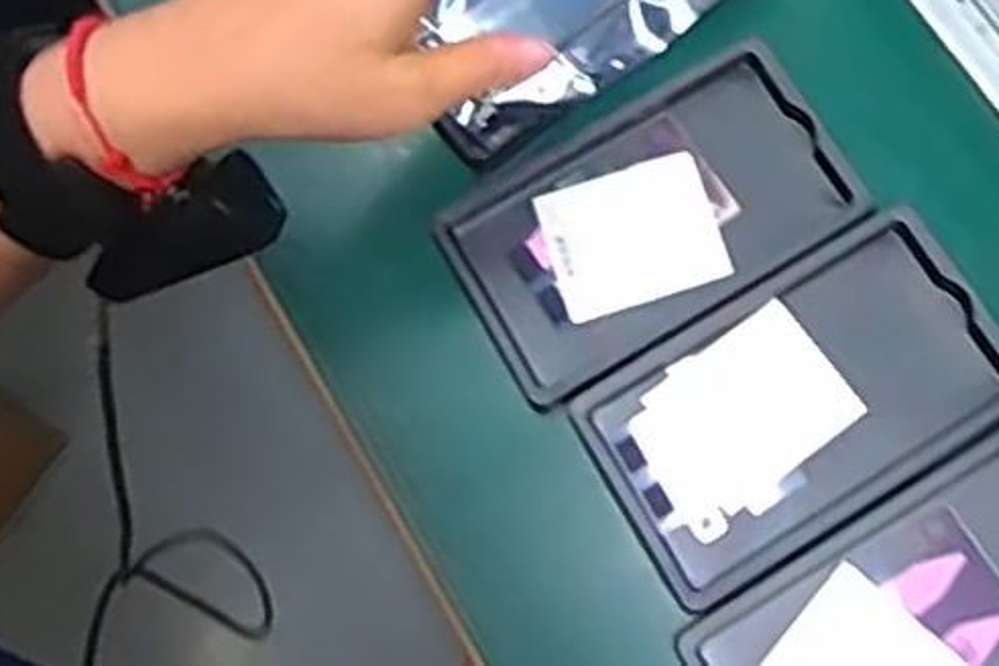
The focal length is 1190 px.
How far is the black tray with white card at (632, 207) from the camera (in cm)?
49.3
